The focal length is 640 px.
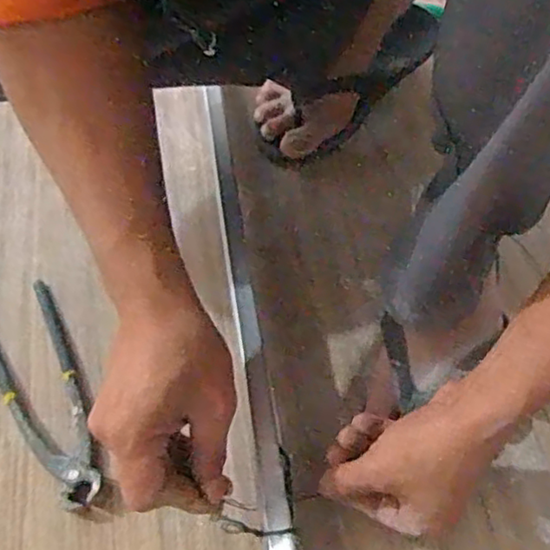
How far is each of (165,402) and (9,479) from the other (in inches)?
8.21

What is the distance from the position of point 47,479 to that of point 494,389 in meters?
0.351

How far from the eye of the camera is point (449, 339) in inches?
19.28

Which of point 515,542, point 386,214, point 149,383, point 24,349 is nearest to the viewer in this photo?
point 149,383

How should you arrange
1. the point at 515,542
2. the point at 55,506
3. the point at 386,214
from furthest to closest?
the point at 386,214
the point at 55,506
the point at 515,542

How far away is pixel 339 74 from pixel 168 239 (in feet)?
1.096

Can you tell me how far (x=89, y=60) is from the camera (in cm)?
38.2

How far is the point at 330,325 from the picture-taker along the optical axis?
0.585 m

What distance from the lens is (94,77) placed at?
38.4 centimetres

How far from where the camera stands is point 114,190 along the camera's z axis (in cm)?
39.5

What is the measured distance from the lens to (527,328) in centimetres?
37.0

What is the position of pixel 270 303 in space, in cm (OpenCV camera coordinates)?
(-0.3, 2.7, 60.4)

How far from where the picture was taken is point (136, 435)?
376 mm

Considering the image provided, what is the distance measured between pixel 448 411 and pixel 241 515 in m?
0.160

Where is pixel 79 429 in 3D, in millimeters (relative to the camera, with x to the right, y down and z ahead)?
(-153, 125, 530)

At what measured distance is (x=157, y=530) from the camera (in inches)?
19.08

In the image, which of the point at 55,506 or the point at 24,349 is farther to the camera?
the point at 24,349

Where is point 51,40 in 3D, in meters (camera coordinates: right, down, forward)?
(-0.118, -0.125, 0.375)

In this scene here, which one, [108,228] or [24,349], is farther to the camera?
[24,349]

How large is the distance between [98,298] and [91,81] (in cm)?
26.0

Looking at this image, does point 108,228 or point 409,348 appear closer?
point 108,228

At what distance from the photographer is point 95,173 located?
15.38 inches

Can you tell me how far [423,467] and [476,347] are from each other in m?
0.149
